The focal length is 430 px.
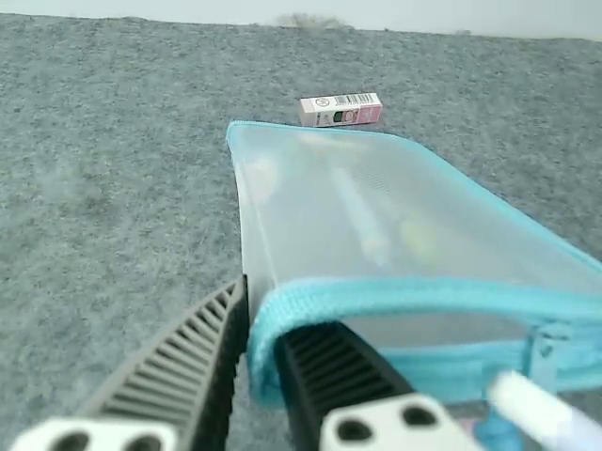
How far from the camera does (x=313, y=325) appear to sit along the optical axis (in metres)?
0.108

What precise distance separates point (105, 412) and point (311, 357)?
0.141 ft

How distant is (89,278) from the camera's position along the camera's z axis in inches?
9.71

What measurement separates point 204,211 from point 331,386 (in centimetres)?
20.9

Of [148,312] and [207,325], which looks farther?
[148,312]

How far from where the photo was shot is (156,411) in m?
0.081

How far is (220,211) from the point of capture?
11.14 inches

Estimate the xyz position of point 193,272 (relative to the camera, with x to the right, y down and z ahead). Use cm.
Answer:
(-6.1, 2.8, 25.8)

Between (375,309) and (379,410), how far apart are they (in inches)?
1.44

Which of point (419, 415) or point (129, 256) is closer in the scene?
point (419, 415)

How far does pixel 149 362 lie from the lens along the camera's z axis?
9.4cm

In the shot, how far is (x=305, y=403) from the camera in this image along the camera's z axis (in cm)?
8.5

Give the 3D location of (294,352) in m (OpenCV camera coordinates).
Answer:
(0.000, 0.029, 0.099)

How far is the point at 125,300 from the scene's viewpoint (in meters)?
0.243

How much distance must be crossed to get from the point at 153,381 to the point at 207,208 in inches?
7.94

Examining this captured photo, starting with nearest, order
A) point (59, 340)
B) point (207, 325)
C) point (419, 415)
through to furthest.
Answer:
1. point (419, 415)
2. point (207, 325)
3. point (59, 340)

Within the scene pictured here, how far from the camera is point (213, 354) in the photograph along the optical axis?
9.7cm
